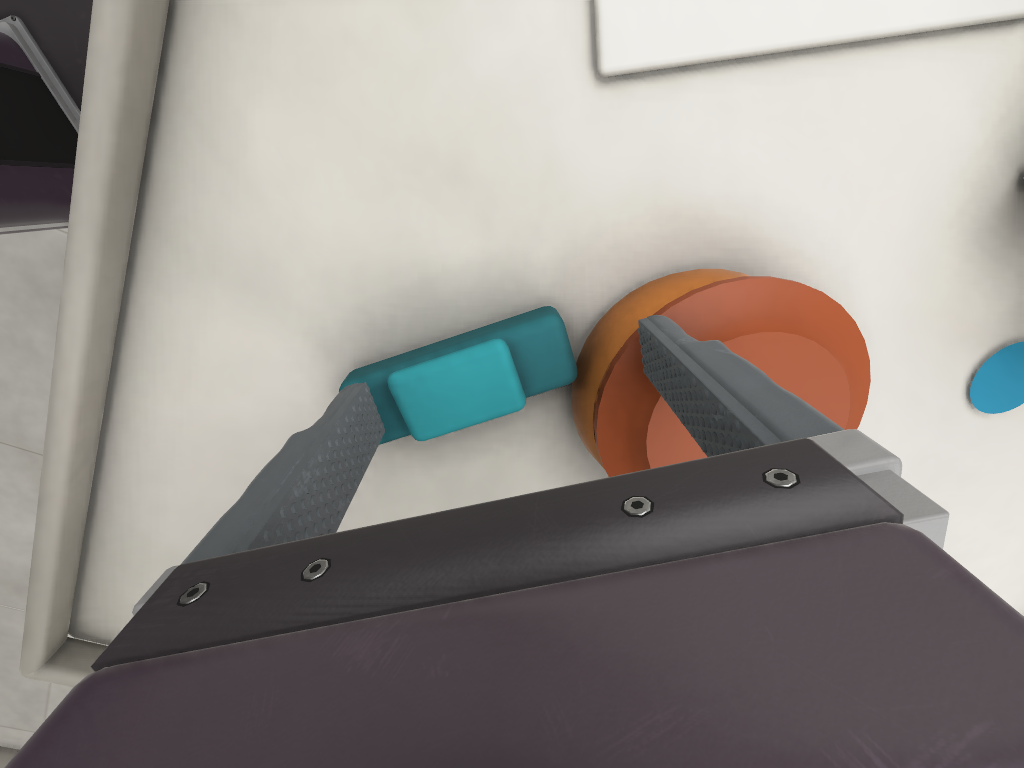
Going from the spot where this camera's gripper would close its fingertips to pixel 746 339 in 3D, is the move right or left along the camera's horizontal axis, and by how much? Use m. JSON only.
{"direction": "right", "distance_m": 0.097}

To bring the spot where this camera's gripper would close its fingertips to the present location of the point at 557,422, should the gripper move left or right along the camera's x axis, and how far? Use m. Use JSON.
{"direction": "right", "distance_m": 0.028}

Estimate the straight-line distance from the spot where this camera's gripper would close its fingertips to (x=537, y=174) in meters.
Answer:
0.092

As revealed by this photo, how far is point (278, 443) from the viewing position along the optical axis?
24.4 centimetres

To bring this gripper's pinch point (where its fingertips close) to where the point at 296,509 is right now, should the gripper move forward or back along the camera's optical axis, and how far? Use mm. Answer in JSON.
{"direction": "back", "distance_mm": 67}

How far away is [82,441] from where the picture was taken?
22.0 cm

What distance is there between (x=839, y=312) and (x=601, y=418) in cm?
11.0

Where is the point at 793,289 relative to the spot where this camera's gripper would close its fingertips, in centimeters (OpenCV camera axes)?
(11.9, -3.6, 0.2)

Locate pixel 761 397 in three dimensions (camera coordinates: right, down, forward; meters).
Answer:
(0.058, 0.003, 0.105)

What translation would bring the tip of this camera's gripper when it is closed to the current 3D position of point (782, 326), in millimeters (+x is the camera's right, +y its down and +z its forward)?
(112, -21, -2)

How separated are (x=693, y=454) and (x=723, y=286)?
7.4 cm

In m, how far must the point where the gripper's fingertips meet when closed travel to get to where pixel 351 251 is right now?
0.094

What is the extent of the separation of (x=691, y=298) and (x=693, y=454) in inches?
2.71

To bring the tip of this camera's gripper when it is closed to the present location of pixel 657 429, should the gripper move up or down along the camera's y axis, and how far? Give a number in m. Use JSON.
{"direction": "down", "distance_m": 0.022}

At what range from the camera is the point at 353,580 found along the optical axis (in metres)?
0.067

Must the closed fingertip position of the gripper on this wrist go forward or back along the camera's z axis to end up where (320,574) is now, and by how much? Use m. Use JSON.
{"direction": "back", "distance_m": 0.116}

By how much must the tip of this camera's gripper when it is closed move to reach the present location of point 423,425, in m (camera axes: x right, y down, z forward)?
(-0.037, 0.021, 0.019)

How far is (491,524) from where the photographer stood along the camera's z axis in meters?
0.071

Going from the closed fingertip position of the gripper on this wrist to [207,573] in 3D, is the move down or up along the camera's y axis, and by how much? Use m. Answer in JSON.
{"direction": "down", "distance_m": 0.034}

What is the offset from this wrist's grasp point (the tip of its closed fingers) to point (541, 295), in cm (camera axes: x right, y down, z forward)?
(1.7, -4.0, 3.5)
